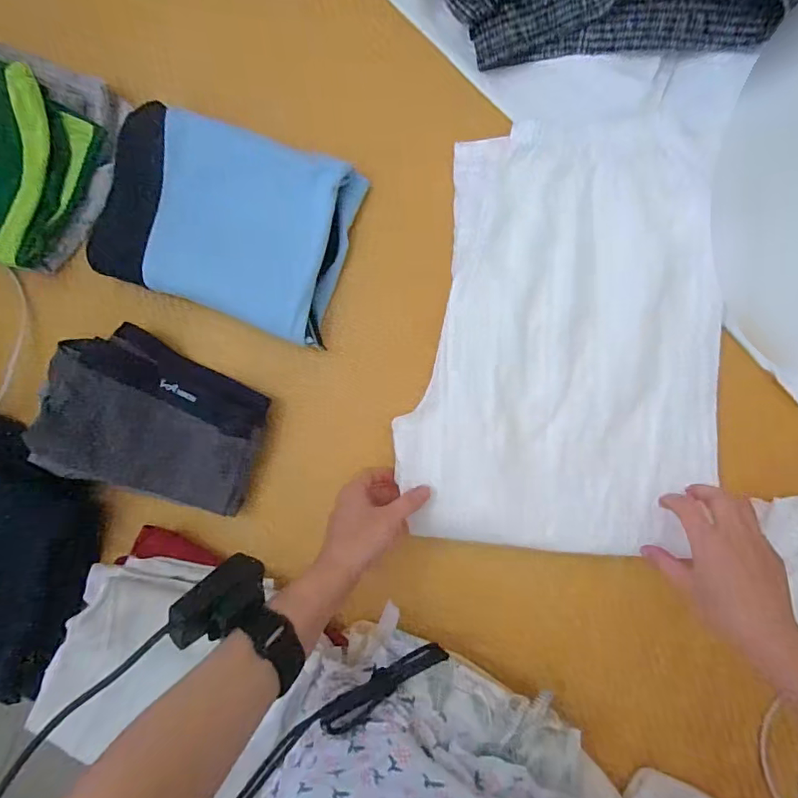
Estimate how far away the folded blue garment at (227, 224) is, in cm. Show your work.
Edge pixels: (112, 182), (346, 260)
True size ~ 25.4 cm
Apparent size = sqrt((346 - 112)**2 + (260 - 182)**2) = 247 px
Focal length ~ 520 px
Depth = focal length * true size / apparent size = 520 * 25.4 / 247 = 53.5 cm
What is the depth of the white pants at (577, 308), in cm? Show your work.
Edge pixels: (556, 126), (556, 552)
True size ~ 40.1 cm
Apparent size = 552 - 126 = 426 px
Depth = focal length * true size / apparent size = 520 * 40.1 / 426 = 48.9 cm
